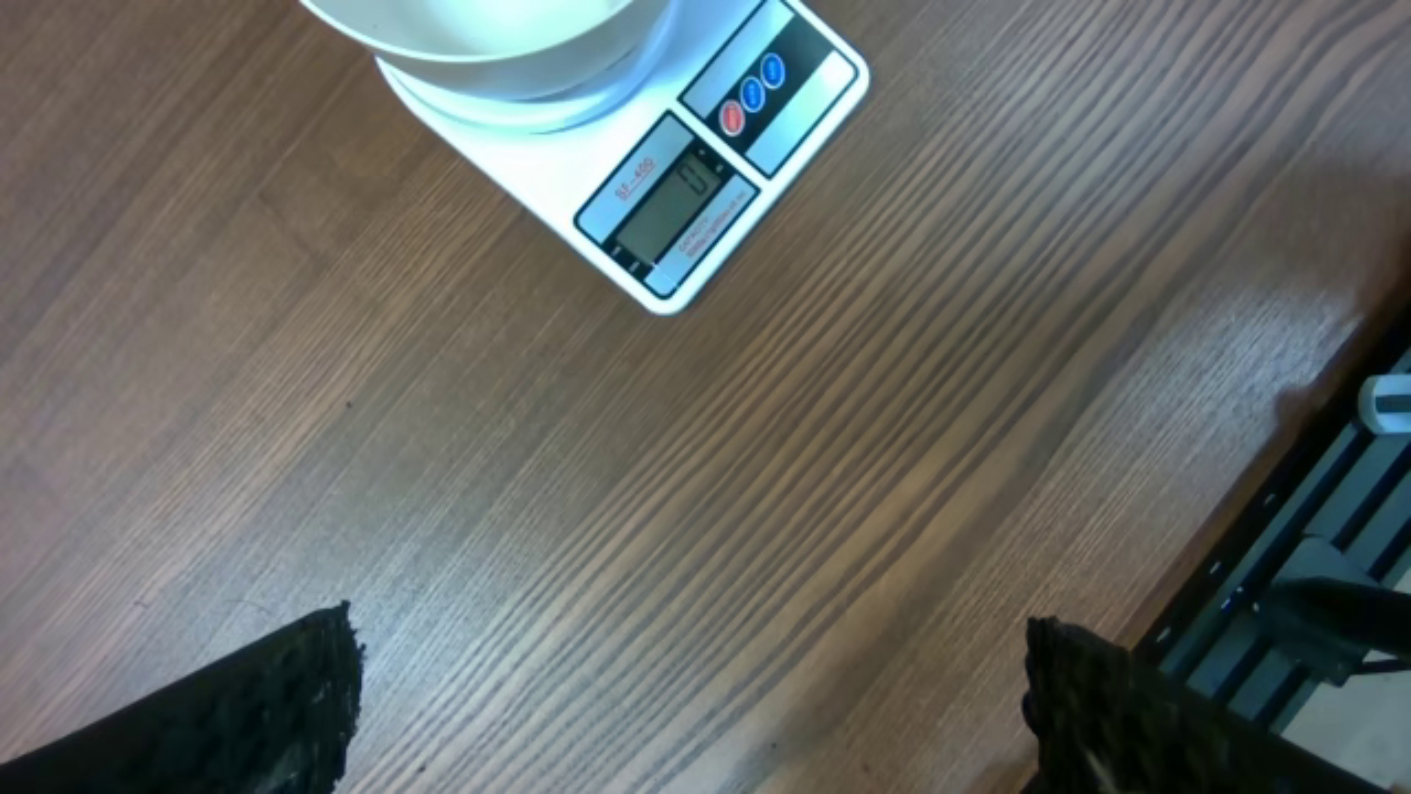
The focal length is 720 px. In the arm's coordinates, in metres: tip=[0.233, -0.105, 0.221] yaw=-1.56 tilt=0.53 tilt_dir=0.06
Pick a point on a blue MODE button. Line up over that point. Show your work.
Blue MODE button: pixel (772, 67)
Where the gripper would land: (717, 507)
Offset right in the picture ≈ 0.022 m
Offset up in the picture ≈ 0.200 m
Picture right, in the arm's axes = (cos(yaw), sin(yaw)) = (cos(-1.56), sin(-1.56)) = (0.011, -1.000)
Picture up, in the arm's axes = (-sin(yaw), cos(yaw)) = (1.000, 0.011)
Move = offset right × picture right + offset up × picture up = 0.022 × (0.011, -1.000) + 0.200 × (1.000, 0.011) = (0.200, -0.020) m
Goal = tip + move = (0.233, -0.105) + (0.200, -0.020) = (0.433, -0.125) m
Distance to move = √(0.200² + (-0.020)²) = 0.201 m
Lined up to begin with (within 0.02 m)? 0.201 ≥ 0.02, so no
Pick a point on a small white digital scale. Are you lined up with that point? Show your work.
Small white digital scale: pixel (653, 157)
Where the gripper would land: (717, 507)
Offset right in the picture ≈ -0.030 m
Offset up in the picture ≈ 0.156 m
Picture right, in the arm's axes = (cos(yaw), sin(yaw)) = (cos(-1.56), sin(-1.56)) = (0.011, -1.000)
Picture up, in the arm's axes = (-sin(yaw), cos(yaw)) = (1.000, 0.011)
Move = offset right × picture right + offset up × picture up = -0.030 × (0.011, -1.000) + 0.156 × (1.000, 0.011) = (0.156, 0.032) m
Goal = tip + move = (0.233, -0.105) + (0.156, 0.032) = (0.389, -0.073) m
Distance to move = √(0.156² + 0.032²) = 0.159 m
Lined up (within 0.02 m)? 0.159 ≥ 0.02, so no
